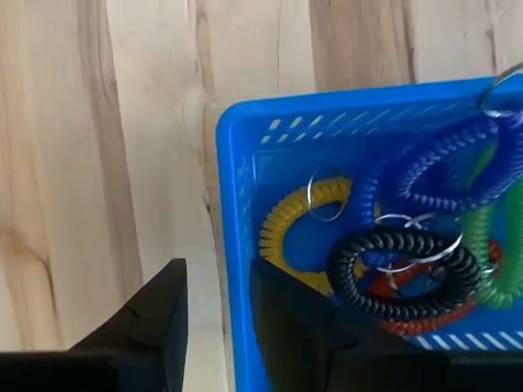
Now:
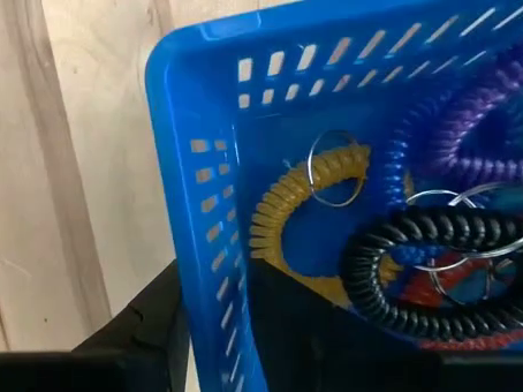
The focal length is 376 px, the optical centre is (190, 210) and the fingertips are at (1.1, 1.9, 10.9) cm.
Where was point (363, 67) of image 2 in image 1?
[352, 127]
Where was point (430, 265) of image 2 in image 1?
[387, 268]
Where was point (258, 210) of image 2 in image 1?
[268, 218]
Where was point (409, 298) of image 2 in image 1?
[373, 290]
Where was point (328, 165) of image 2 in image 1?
[322, 191]
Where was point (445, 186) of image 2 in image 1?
[402, 211]
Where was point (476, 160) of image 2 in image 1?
[423, 196]
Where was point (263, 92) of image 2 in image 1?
[281, 135]
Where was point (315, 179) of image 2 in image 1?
[311, 200]
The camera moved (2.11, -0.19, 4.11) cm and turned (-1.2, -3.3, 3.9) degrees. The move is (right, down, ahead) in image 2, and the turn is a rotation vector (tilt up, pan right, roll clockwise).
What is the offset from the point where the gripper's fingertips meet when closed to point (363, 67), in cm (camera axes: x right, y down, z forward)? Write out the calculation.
In image 1: (352, 127)
Lens distortion: small
Without the rotation = (352, 127) rotated by (1.2, 3.3, -3.9) degrees = (373, 104)
Disparity in y = 104 - 67 = 37 px
Pixels from centre = 104 - 210 = -106 px
Depth = (focal length × move down - pixels from centre × move ahead) / disparity = (376 × (-0.19) - (-106) × 4.11) / 37 = (-71.44 - (-435.66)) / 37 = 364.22 / 37 = 9.8 cm
Right of the camera = (x - centre x) × depth / focal length = (363 - 190) × 9.8 / 376 = 4.5 cm
Down from the camera = (y - centre y) × depth / focal length = (67 - 210) × 9.8 / 376 = -3.7 cm
Offset = (right, down, depth) - fingertips = (4.5, -3.7, 9.8) - (1.1, 1.9, 10.9) = (3.4, -5.6, -1.1) cm
Would closing now pinch that exact spot? no
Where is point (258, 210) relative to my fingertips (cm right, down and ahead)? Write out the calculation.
In image 1: (268, 218)
Lens distortion: small
Without the rotation = (268, 218) rotated by (1.2, 3.3, -3.9) degrees = (291, 204)
Disparity in x = 291 - 258 = 33 px
Pixels from centre = 291 - 190 = 101 px
Depth = (focal length × move right - pixels from centre × move ahead) / disparity = (376 × 2.11 - 101 × 4.11) / 33 = (793.36 - 415.11) / 33 = 378.25 / 33 = 11.5 cm
Right of the camera = (x - centre x) × depth / focal length = (258 - 190) × 11.5 / 376 = 2.1 cm
Down from the camera = (y - centre y) × depth / focal length = (210 - 210) × 11.5 / 376 = 0.0 cm
Offset = (right, down, depth) - fingertips = (2.1, 0.0, 11.5) - (1.1, 1.9, 10.9) = (1.0, -1.9, 0.6) cm
Would closing now pinch that exact spot? maybe
